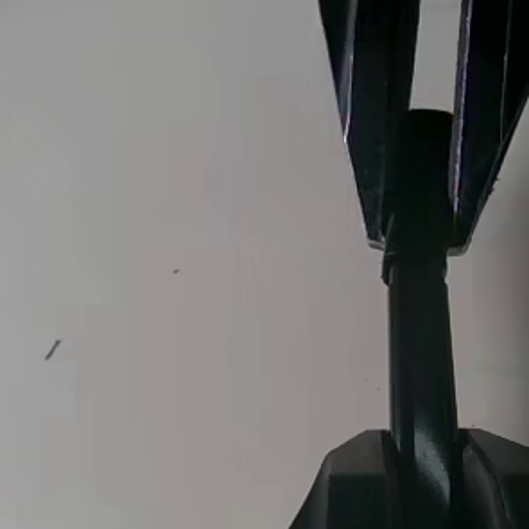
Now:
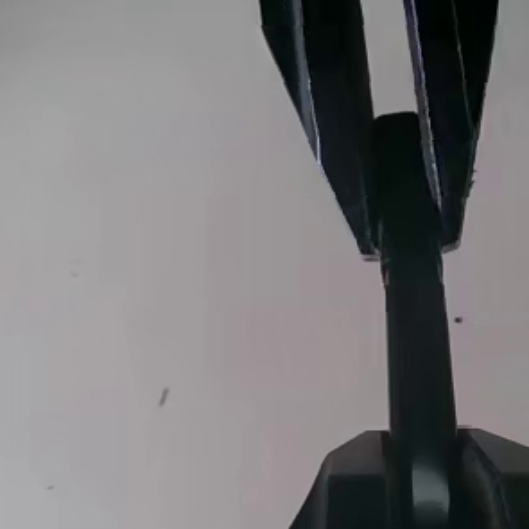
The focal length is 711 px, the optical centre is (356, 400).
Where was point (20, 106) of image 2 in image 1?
out of view
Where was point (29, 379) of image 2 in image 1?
out of view
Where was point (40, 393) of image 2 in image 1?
out of view
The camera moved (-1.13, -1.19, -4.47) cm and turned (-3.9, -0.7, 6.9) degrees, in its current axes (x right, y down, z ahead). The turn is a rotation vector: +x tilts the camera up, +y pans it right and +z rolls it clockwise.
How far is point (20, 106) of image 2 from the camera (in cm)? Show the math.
Same point in image 1: out of view, so can't triangulate
Estimated depth ≈ 31.2 cm
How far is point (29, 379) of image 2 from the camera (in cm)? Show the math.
Same point in image 1: out of view, so can't triangulate
Estimated depth ≈ 22.9 cm
